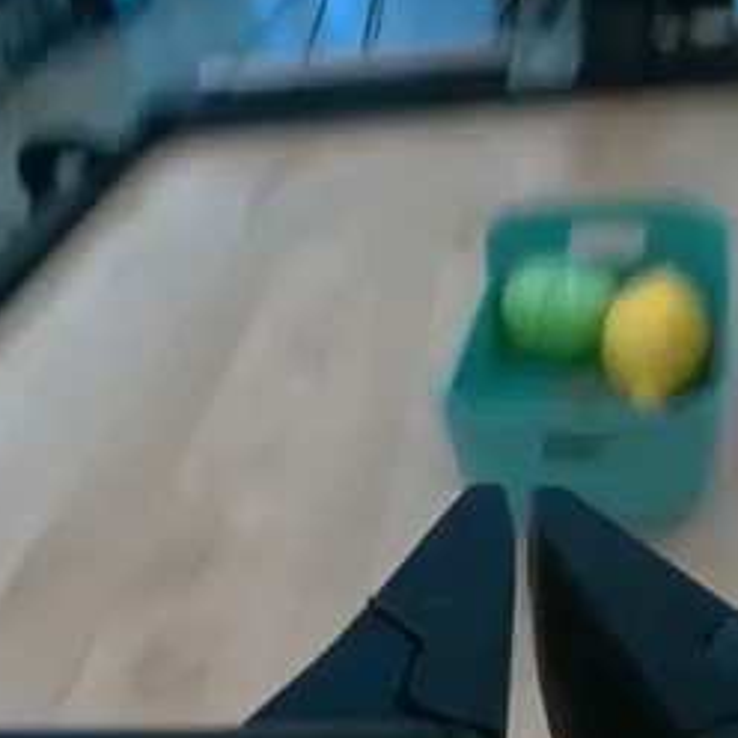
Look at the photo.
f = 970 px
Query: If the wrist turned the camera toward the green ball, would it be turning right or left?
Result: right
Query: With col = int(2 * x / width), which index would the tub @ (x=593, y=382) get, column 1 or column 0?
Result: column 1
